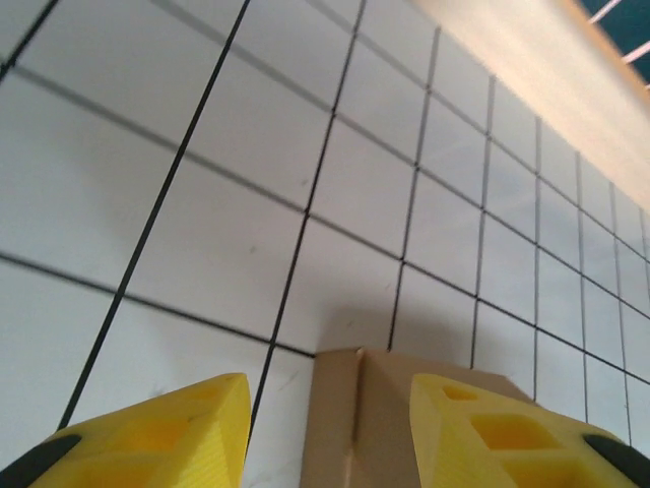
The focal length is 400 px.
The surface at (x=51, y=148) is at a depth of 224 mm.
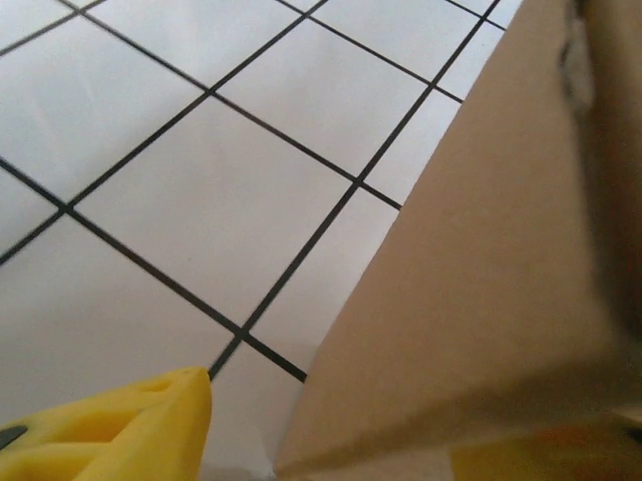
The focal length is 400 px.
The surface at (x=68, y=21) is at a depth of 234 mm.
